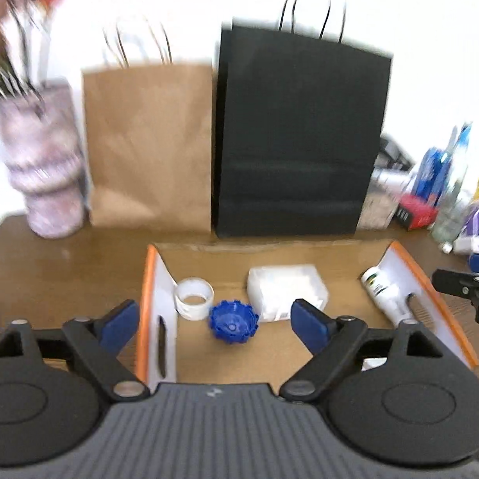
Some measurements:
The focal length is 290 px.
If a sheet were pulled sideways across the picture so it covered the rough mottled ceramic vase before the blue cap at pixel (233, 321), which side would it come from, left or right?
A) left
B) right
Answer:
A)
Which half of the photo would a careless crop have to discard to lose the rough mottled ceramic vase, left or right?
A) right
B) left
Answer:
B)
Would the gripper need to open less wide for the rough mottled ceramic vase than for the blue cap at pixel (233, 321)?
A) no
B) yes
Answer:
A)
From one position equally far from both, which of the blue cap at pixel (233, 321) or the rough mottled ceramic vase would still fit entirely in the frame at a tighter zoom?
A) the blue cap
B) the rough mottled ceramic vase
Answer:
A)
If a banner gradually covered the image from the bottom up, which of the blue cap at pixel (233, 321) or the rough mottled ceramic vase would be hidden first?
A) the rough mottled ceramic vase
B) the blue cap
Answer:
B)
